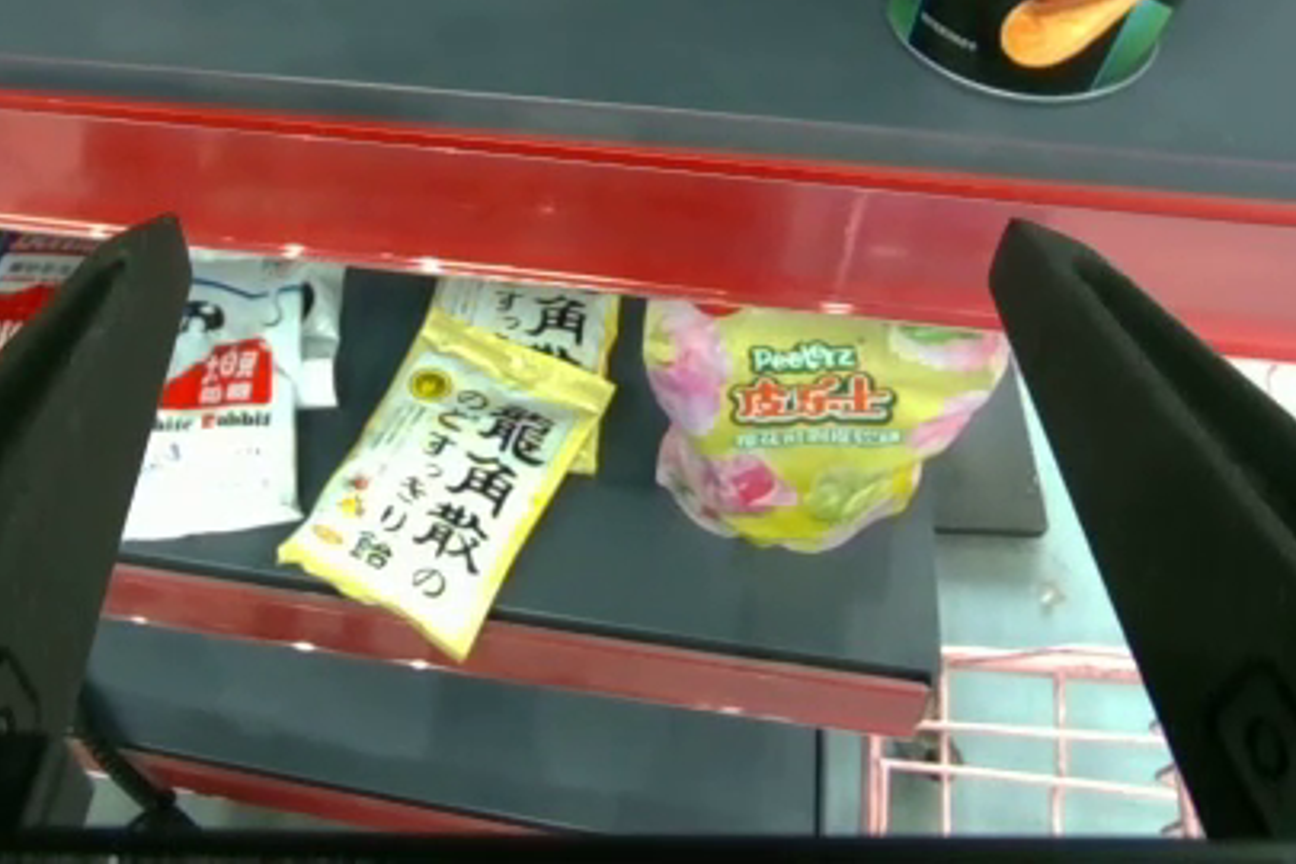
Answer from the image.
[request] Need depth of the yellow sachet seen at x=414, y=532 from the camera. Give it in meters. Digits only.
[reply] 0.635
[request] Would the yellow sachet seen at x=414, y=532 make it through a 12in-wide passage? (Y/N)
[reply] Y.
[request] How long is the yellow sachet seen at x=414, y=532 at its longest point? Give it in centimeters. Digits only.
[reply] 18.7
